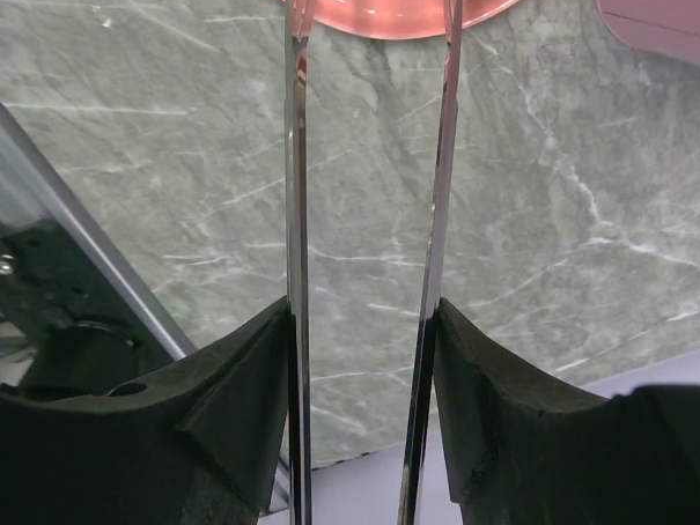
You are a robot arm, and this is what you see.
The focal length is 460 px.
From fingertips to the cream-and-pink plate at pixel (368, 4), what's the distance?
162 millimetres.
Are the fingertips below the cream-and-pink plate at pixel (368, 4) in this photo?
Yes.
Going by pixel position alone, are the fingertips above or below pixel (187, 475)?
Above.
